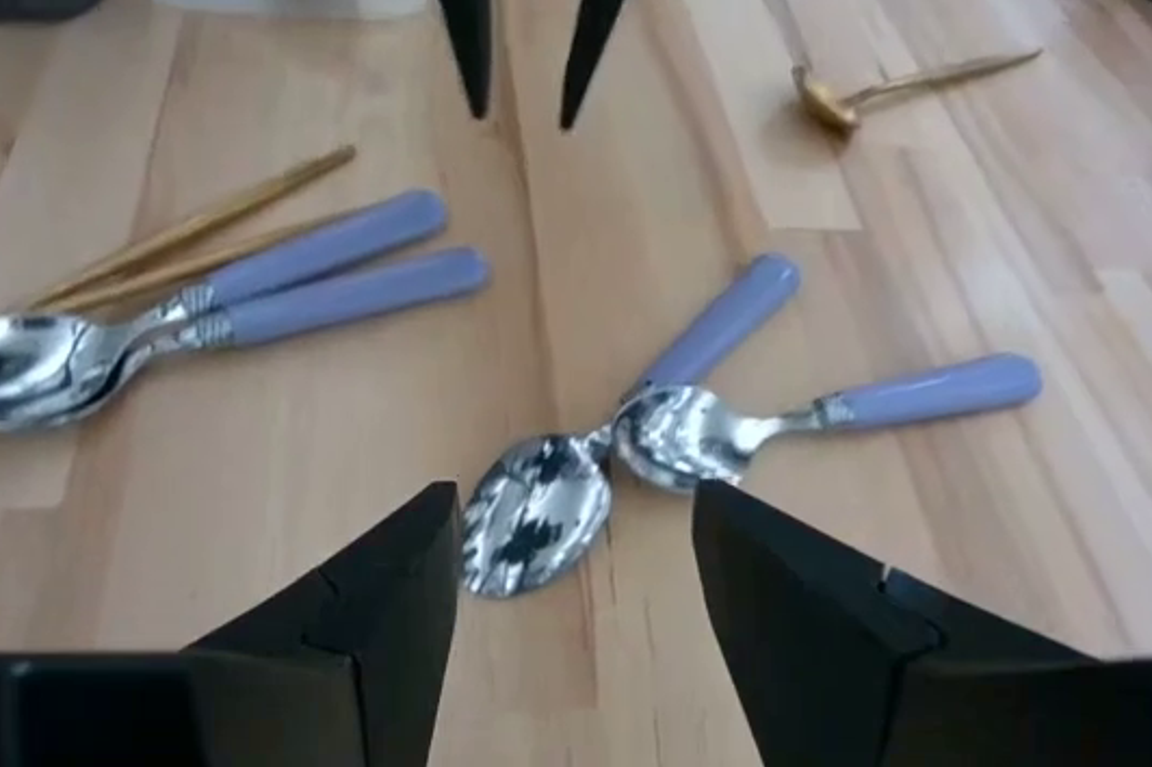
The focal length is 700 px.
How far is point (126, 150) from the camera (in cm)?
25.2
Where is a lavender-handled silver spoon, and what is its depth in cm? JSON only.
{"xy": [687, 443], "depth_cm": 20.5}
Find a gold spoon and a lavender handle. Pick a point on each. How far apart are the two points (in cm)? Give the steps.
Gold spoon: at (832, 109), depth: about 29.8 cm
Lavender handle: at (403, 219), depth: about 24.3 cm
Difference in the image plane: about 18.5 cm
Depth difference = 29.8 - 24.3 = 5.5 cm
Total distance = sqrt(difference in the image plane^2 + depth difference^2) = sqrt(18.5^2 + 5.5^2) = 19.3 cm
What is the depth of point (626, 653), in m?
0.185
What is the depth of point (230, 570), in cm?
18.3
